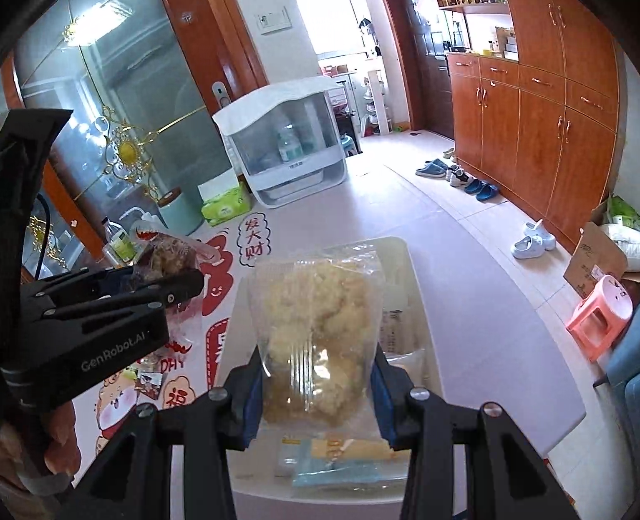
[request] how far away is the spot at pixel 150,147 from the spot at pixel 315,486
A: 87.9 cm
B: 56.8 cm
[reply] A
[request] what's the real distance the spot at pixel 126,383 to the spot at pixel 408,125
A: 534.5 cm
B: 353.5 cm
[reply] B
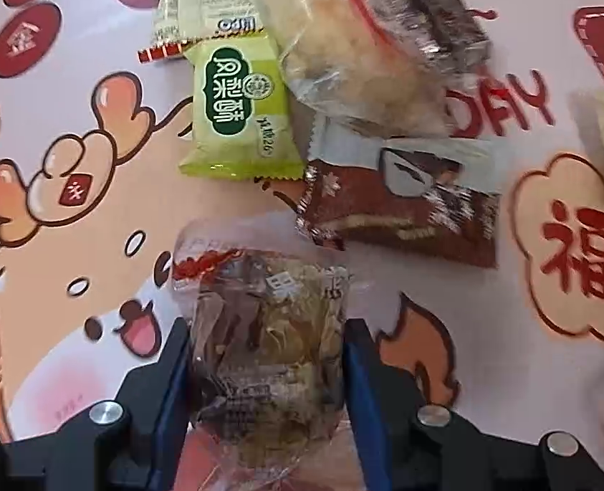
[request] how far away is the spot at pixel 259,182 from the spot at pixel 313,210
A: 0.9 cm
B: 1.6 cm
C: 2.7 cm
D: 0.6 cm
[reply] C
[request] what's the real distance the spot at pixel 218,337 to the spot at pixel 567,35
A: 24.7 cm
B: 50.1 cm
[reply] A
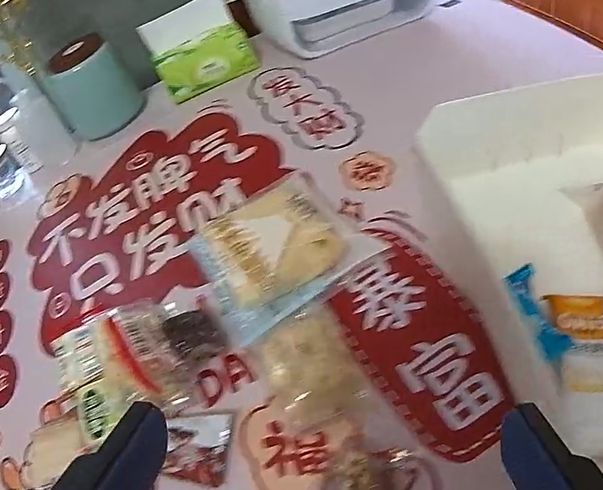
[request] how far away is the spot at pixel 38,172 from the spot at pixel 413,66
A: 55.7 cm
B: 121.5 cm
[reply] A
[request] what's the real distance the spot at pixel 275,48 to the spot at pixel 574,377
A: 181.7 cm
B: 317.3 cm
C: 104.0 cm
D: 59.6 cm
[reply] D
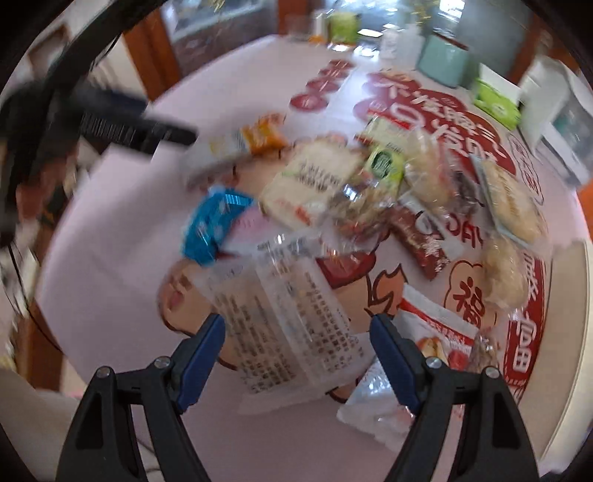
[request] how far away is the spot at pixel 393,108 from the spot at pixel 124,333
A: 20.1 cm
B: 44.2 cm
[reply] B
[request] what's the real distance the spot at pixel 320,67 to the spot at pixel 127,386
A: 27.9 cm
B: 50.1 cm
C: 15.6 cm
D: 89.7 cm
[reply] B
